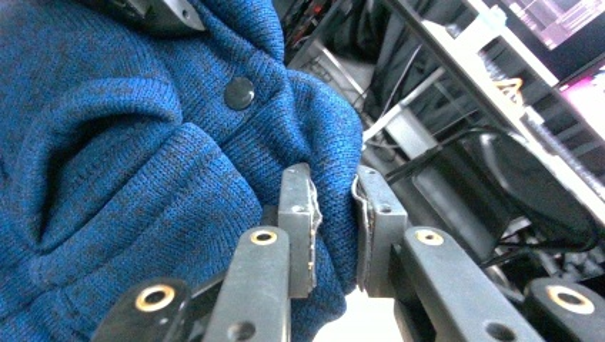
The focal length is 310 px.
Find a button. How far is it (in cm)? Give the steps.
Position in the image: (237, 91)
Opposite edges: (239, 77), (239, 110)
Size in the image = 110 - 77 = 33 px
Actual size ~ 1.2 cm
Depth = focal length * actual size / size in the image = 310 * 1.2 / 33 = 11.3 cm
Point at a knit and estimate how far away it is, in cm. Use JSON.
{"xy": [106, 143], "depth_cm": 11.0}
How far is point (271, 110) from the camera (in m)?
0.111
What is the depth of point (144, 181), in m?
0.104
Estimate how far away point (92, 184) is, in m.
0.108
